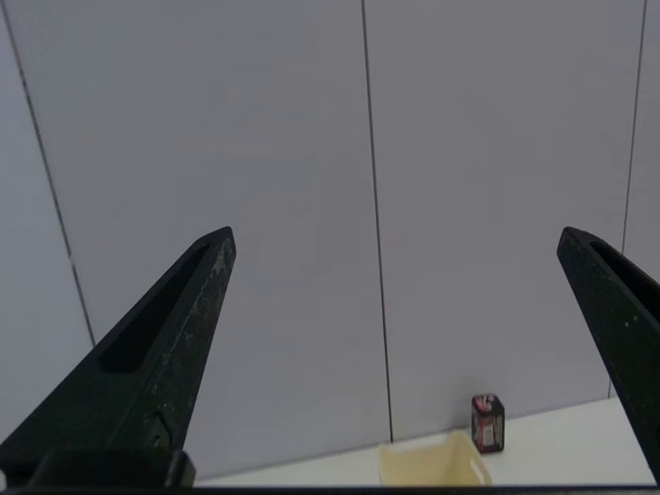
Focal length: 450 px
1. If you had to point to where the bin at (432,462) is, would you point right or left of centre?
right
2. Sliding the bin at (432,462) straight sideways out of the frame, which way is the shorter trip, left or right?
right
